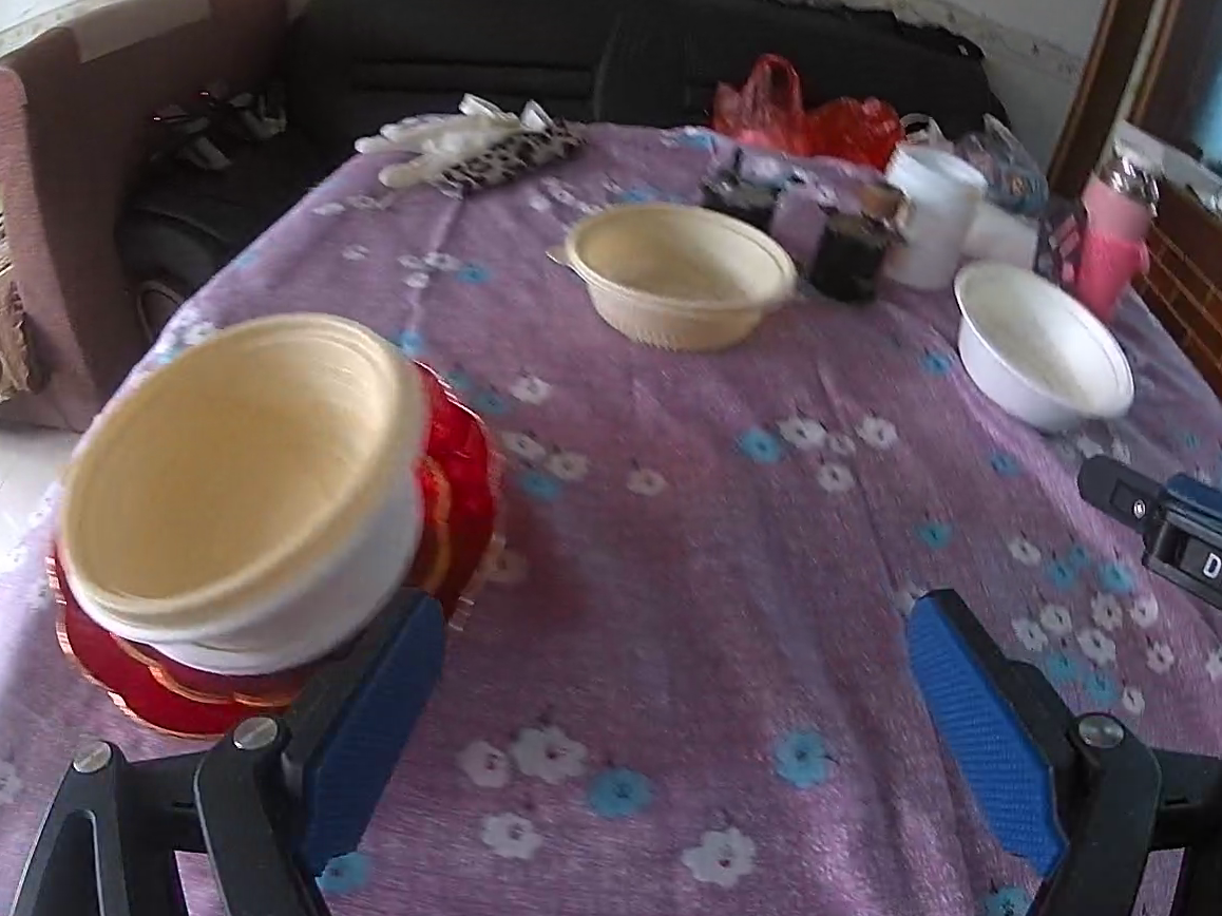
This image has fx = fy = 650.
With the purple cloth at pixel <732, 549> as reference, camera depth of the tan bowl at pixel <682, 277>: farther.
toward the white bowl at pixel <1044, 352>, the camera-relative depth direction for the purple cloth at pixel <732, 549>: farther
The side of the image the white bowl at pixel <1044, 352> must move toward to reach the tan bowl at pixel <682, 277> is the left.
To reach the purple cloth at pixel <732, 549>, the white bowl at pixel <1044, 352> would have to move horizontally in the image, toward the left.
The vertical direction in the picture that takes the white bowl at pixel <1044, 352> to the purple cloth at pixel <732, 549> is down.
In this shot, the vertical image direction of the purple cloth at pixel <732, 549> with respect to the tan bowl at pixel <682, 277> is down.
